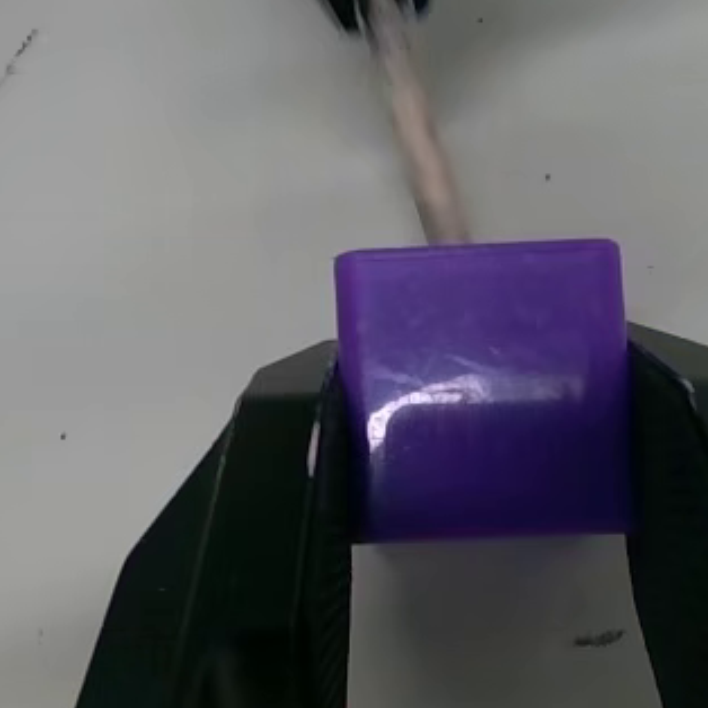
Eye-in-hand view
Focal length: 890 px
the small purple cube, width
(Unit: cm) Digits only.
2.7
How far from the camera would you say the small purple cube is, in cm? Digits only.
8.3
